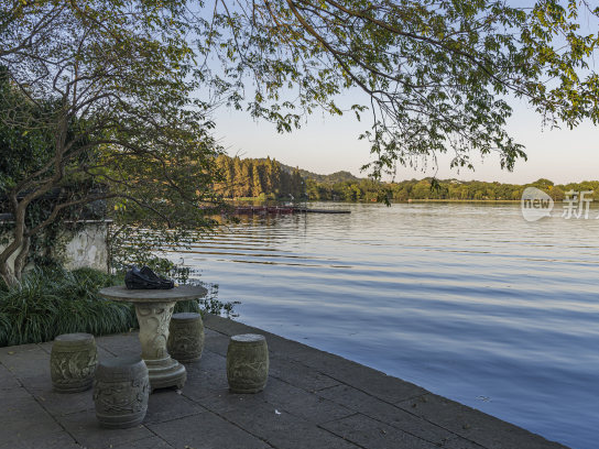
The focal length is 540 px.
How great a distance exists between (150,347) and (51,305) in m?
3.18

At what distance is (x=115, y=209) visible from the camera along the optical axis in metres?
12.5

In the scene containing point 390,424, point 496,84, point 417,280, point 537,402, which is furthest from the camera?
point 417,280

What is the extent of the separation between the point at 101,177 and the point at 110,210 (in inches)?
127

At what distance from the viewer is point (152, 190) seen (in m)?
9.91

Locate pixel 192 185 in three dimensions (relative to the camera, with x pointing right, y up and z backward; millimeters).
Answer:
(-1953, 720, -9882)

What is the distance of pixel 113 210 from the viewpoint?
41.7 ft

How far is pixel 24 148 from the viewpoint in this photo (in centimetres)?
1072

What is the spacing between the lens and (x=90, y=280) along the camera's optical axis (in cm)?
1057

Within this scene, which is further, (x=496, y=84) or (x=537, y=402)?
(x=537, y=402)

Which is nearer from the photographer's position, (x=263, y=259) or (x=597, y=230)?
(x=263, y=259)

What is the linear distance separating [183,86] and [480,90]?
16.6ft

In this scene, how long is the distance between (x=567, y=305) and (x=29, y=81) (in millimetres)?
16284

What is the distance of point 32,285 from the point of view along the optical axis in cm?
889

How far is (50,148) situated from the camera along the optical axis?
36.5ft

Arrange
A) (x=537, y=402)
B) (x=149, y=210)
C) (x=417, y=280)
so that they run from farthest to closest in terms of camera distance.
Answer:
(x=417, y=280)
(x=149, y=210)
(x=537, y=402)

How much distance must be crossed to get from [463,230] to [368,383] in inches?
1926

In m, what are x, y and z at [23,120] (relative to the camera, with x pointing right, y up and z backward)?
(-4.97, 1.89, -9.87)

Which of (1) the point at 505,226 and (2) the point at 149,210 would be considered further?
(1) the point at 505,226

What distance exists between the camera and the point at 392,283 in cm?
2133

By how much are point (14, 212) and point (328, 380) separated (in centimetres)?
730

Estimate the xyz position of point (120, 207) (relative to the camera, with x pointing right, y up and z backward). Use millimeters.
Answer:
(-3503, 343, -10706)

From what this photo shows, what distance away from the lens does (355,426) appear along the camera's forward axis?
5029 mm
